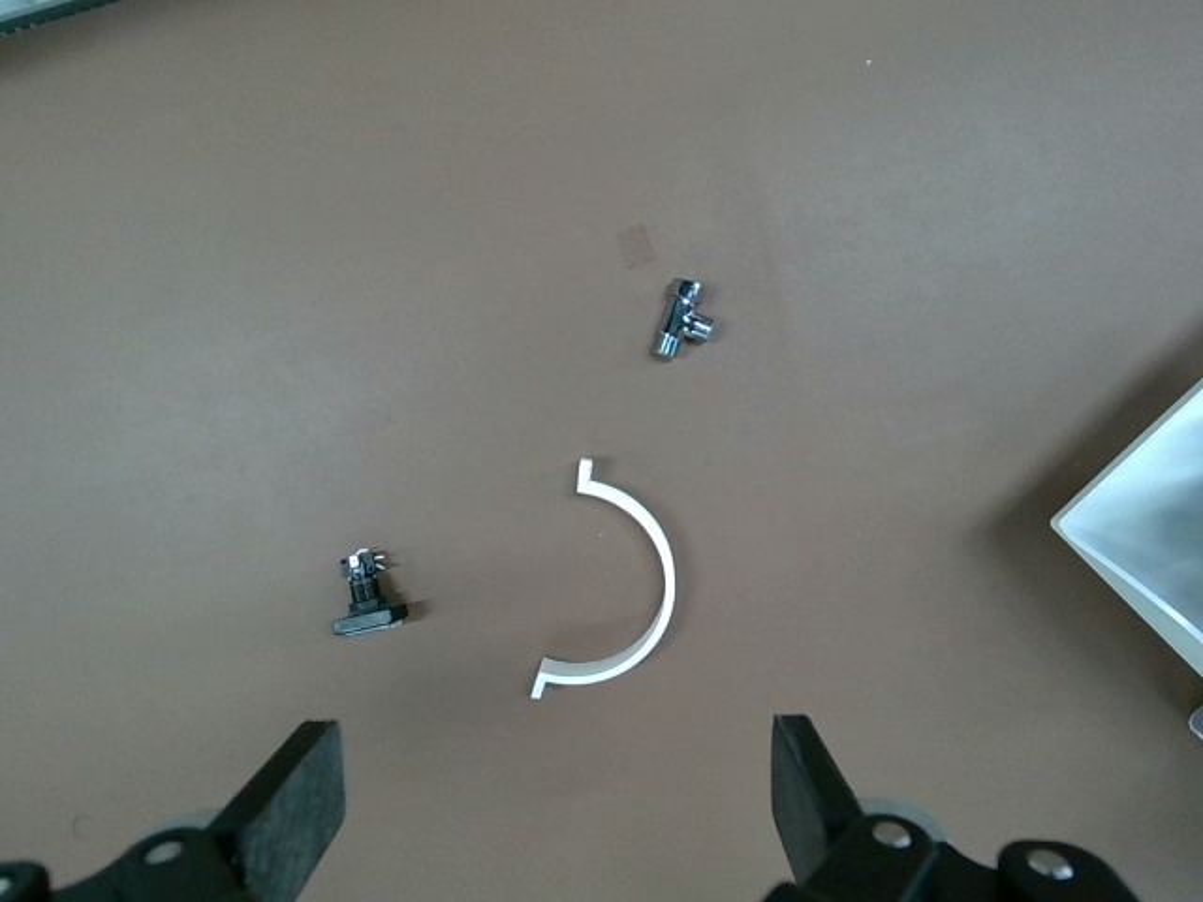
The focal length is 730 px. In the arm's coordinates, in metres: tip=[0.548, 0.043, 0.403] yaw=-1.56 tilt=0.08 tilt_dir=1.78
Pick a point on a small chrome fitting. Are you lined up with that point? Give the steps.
Small chrome fitting: at (677, 320)
Spot straight below the gripper: (635, 484)
Error right in the picture ≈ 0.033 m
Error up in the picture ≈ 0.125 m
Picture right, in the arm's axes = (cos(yaw), sin(yaw)) = (cos(-1.56), sin(-1.56)) = (0.011, -1.000)
Picture up, in the arm's axes = (-sin(yaw), cos(yaw)) = (1.000, 0.011)
Move = error right · picture right + error up · picture up = 0.033 · (0.011, -1.000) + 0.125 · (1.000, 0.011) = (0.125, -0.032) m
New position = tip + move = (0.548, 0.043) + (0.125, -0.032) = (0.673, 0.011) m
Distance to move = √(0.125² + (-0.032)²) = 0.129 m
Lined up (within 0.02 m)? 0.129 ≥ 0.02, so no
